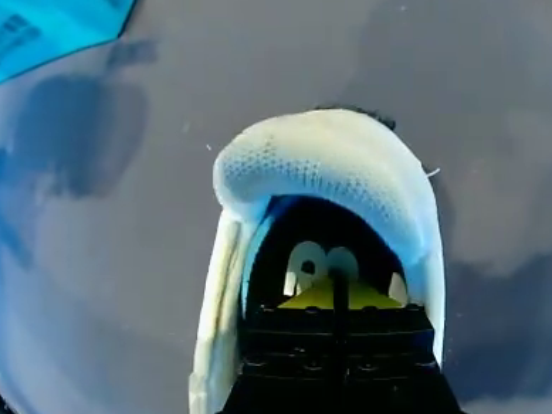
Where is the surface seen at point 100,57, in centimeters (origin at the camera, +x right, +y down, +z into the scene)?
(-17.1, -12.5, 21.6)

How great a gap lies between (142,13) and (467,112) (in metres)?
0.269

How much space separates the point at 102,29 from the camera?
0.196 m

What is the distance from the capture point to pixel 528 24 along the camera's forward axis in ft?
0.411

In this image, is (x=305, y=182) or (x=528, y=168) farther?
(x=528, y=168)

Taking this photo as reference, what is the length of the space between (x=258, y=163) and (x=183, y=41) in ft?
0.530

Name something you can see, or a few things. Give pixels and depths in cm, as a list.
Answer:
- white heel collar (325, 166): 8.1 cm

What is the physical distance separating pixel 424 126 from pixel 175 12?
208 mm

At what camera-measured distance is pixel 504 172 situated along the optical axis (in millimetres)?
136

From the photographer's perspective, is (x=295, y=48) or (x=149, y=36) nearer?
(x=295, y=48)

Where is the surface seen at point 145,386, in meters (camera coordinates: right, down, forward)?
(-0.116, 0.149, 0.200)

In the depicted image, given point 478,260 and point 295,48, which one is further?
point 295,48

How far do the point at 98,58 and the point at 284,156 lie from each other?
0.803 feet

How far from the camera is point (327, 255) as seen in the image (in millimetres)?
107

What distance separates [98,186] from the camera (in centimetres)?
20.8

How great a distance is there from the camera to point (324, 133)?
0.264 feet

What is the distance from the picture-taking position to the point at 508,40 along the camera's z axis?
0.131 metres

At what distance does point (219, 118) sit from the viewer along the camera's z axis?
0.592 feet
